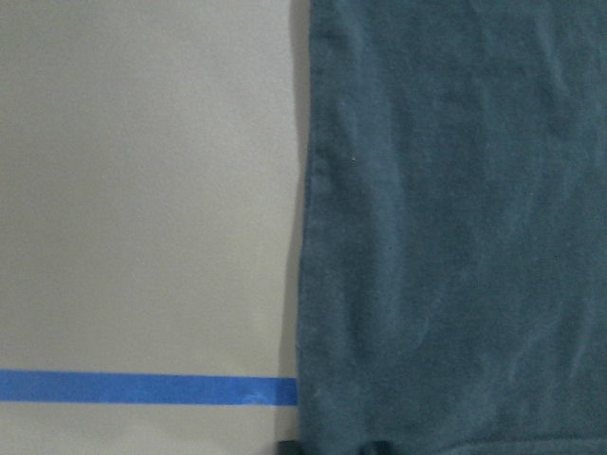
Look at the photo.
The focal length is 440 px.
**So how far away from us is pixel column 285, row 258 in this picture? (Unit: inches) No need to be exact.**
Its depth is about 6 inches.

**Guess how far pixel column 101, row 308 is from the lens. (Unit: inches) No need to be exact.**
5 inches, roughly.

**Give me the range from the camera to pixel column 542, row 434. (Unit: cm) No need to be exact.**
19 centimetres or so.

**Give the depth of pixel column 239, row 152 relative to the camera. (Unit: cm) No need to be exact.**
Pixel column 239, row 152 sits about 15 centimetres away.

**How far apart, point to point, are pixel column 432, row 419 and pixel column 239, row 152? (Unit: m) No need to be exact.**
About 0.12 metres apart.

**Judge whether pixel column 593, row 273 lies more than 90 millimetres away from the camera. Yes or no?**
yes

